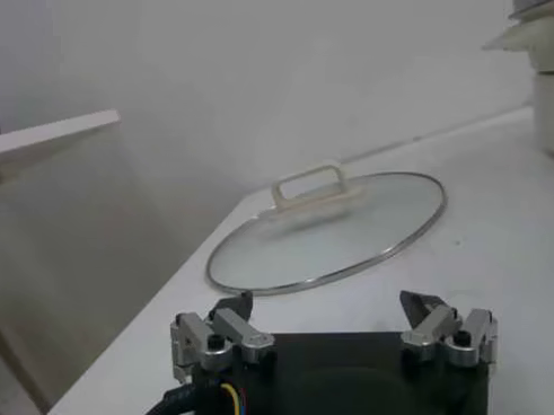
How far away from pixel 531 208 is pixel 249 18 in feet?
1.831

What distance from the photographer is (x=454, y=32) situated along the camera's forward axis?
0.593 m

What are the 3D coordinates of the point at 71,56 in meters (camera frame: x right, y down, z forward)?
(-0.402, -0.295, 0.762)

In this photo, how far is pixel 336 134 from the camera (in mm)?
696

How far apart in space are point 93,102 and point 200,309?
2.007ft

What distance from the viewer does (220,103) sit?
0.725m

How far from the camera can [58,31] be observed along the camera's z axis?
0.750 metres

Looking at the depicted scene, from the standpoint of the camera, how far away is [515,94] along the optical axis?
1.974 ft

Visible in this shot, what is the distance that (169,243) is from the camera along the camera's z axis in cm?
86.7

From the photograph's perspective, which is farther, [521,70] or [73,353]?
[73,353]

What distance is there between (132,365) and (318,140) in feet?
1.696

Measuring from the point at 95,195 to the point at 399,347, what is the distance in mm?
850

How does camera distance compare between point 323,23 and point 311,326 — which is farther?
point 323,23

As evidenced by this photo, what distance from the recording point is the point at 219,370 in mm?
151

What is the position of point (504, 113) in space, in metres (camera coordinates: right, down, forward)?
(0.391, -0.162, 0.610)

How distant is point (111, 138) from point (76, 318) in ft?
1.722

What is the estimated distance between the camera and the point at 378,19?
0.613m

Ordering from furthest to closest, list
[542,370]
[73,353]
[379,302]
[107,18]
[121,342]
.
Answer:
[73,353] > [107,18] > [121,342] > [379,302] > [542,370]

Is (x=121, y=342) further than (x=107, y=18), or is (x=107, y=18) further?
(x=107, y=18)

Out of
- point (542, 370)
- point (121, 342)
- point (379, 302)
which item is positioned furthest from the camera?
point (121, 342)

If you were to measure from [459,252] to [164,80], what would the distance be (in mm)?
644

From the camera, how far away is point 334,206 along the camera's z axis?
0.483 m

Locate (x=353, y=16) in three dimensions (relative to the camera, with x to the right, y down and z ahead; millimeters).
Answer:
(130, -321, 621)
